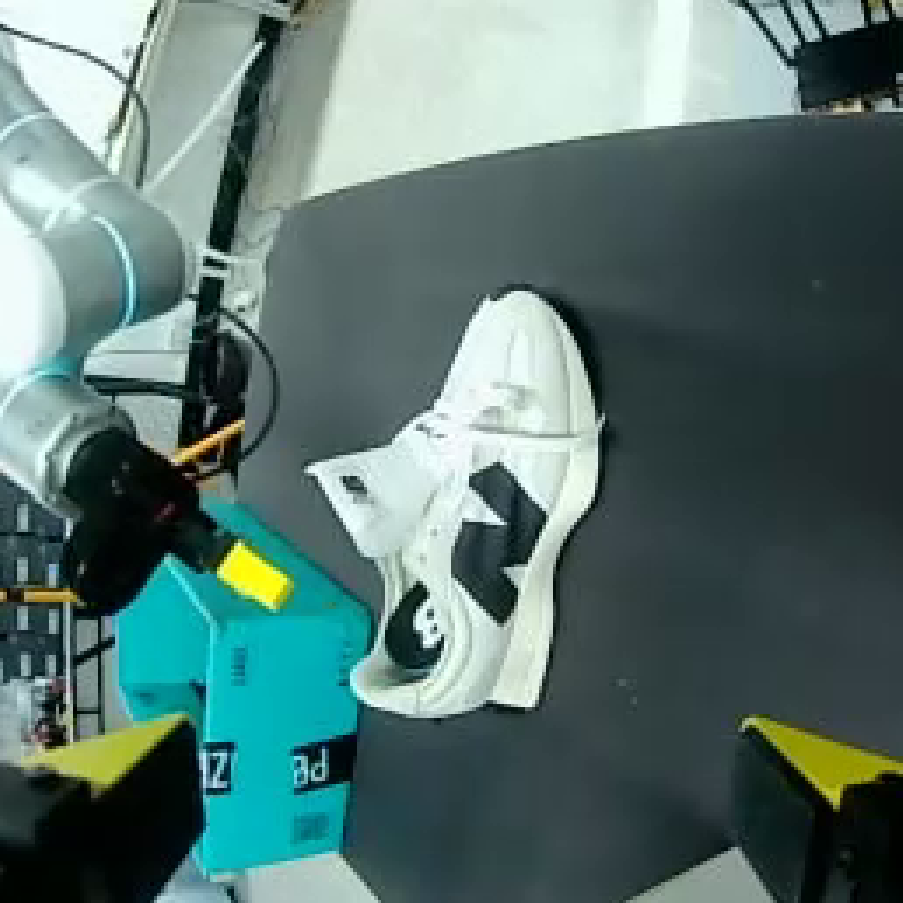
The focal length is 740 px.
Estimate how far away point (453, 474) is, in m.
0.44
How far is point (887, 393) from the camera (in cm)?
31.4
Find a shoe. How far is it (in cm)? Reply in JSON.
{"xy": [456, 505], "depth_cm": 44.5}
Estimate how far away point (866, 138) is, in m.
0.32
